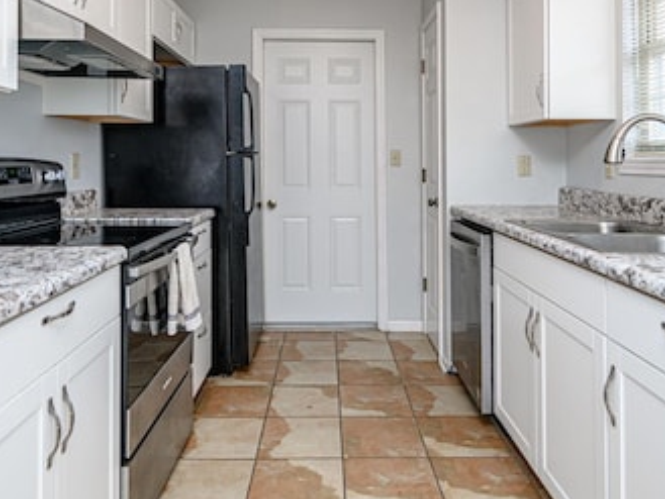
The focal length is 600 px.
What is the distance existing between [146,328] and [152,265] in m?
0.20

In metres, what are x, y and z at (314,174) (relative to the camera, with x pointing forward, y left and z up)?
(4.15, 0.14, 0.53)

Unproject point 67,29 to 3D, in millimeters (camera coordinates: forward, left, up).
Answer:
(1682, 807, 670)

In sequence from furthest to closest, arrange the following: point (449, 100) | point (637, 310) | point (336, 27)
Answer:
point (336, 27) > point (449, 100) > point (637, 310)

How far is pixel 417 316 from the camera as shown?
4.25m

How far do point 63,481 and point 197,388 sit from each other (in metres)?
1.52

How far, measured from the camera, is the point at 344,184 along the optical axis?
13.7 feet

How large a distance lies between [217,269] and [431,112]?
166cm

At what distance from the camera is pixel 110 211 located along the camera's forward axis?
2997 millimetres

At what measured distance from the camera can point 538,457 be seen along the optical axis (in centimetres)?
217

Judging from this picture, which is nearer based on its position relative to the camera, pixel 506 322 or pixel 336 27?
pixel 506 322

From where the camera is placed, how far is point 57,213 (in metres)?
2.44

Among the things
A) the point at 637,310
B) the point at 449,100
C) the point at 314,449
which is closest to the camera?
the point at 637,310

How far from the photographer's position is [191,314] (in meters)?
2.19

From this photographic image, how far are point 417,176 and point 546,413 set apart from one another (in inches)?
89.7

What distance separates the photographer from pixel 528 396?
2261 millimetres

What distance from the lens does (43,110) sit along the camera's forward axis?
2.47 metres

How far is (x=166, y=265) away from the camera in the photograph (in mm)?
2042

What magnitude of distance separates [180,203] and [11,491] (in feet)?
7.32

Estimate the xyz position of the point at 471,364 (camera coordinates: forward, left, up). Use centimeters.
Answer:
(292, -61, -51)

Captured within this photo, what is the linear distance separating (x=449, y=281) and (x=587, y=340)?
65.6 inches

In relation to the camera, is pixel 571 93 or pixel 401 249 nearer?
pixel 571 93

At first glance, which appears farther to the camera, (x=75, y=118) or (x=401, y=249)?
(x=401, y=249)
